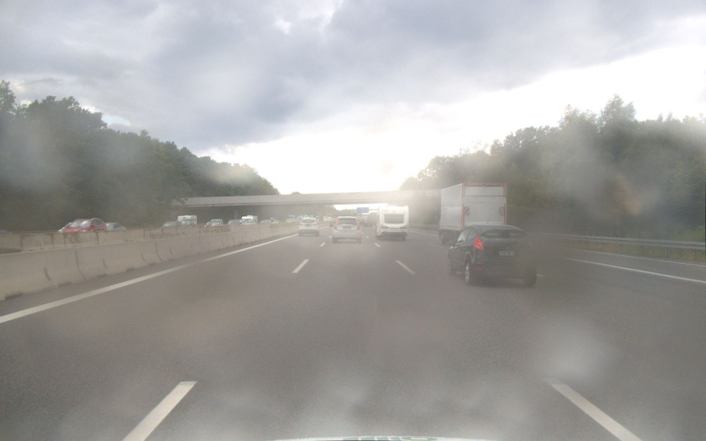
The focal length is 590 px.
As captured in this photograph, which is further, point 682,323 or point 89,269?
point 89,269

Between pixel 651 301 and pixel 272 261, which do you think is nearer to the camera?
pixel 651 301

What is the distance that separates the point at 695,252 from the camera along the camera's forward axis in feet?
86.4

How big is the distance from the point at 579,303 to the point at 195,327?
723cm

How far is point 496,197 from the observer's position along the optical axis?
1266 inches

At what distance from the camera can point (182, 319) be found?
938 cm

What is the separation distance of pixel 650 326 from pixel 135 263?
556 inches

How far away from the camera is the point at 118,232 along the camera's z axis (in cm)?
2803

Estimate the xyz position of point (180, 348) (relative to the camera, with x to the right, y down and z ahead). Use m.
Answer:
(-2.16, 1.52, 7.18)

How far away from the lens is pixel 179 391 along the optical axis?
215 inches

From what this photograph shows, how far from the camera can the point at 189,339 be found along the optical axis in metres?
7.79

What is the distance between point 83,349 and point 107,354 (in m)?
0.57

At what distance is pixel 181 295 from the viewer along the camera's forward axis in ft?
41.1

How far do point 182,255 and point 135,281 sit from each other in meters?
7.84

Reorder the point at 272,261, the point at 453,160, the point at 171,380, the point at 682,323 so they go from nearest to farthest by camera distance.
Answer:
the point at 171,380, the point at 682,323, the point at 272,261, the point at 453,160

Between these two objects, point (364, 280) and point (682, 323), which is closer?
point (682, 323)

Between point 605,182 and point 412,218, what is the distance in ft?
44.7

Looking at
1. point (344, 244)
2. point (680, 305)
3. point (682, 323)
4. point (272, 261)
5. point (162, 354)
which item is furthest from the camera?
point (344, 244)

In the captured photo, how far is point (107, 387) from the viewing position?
5.64m

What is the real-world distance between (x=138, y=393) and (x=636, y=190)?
39.0 m

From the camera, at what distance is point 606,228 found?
45.2m

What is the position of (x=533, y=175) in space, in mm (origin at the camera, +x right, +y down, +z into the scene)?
(9320, -2087, 31730)

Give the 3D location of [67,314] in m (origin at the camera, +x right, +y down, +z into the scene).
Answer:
(-4.73, 1.52, 9.64)
